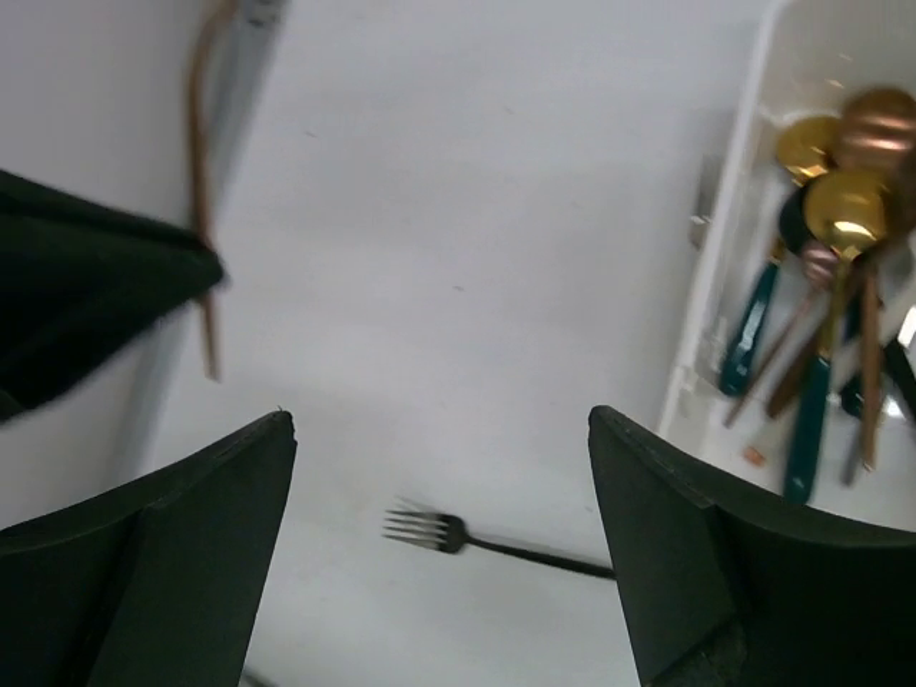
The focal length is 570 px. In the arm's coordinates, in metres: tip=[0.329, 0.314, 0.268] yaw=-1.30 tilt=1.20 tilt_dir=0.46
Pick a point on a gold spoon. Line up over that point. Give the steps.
Gold spoon: at (848, 203)
Where the gripper would land: (622, 471)
Error right in the image ≈ 0.138 m
Error up in the image ≈ 0.129 m
Image right, in the arm's axes = (cos(yaw), sin(yaw)) = (cos(-1.30), sin(-1.30)) = (0.267, -0.964)
Image up, in the arm's axes = (-sin(yaw), cos(yaw)) = (0.964, 0.267)
Move = error right * image right + error up * image up = 0.138 * (0.267, -0.964) + 0.129 * (0.964, 0.267) = (0.161, -0.099) m
Goal = tip + move = (0.329, 0.314) + (0.161, -0.099) = (0.490, 0.215) m
Distance to move = sqrt(0.161^2 + (-0.099)^2) = 0.189 m
Lined up before the move (within 0.02 m)? 0.189 >= 0.02, so no
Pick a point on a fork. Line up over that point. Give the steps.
Fork: at (434, 530)
Where the gripper would land: (622, 471)
Error right in the image ≈ -0.140 m
Error up in the image ≈ -0.037 m
Image right, in the arm's axes = (cos(yaw), sin(yaw)) = (cos(-1.30), sin(-1.30)) = (0.267, -0.964)
Image up, in the arm's axes = (-sin(yaw), cos(yaw)) = (0.964, 0.267)
Move = error right * image right + error up * image up = -0.140 * (0.267, -0.964) + (-0.037) * (0.964, 0.267) = (-0.073, 0.125) m
Goal = tip + move = (0.329, 0.314) + (-0.073, 0.125) = (0.256, 0.439) m
Distance to move = sqrt((-0.073)^2 + 0.125^2) = 0.145 m
Lined up before the move (within 0.02 m)? 0.145 >= 0.02, so no
